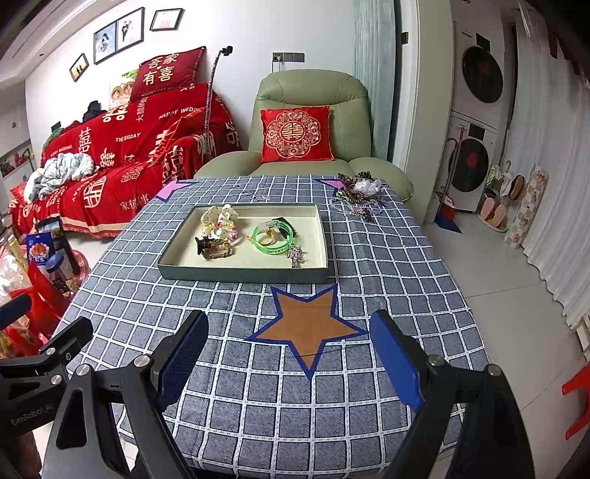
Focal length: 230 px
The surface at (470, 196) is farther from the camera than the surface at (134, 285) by 1.3 metres.
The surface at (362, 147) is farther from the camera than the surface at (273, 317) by 1.0 metres.
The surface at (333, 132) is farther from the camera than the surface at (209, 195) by 0.6 metres.
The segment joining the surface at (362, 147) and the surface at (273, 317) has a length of 1.3 metres.
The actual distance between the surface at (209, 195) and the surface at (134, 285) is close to 0.4 metres.
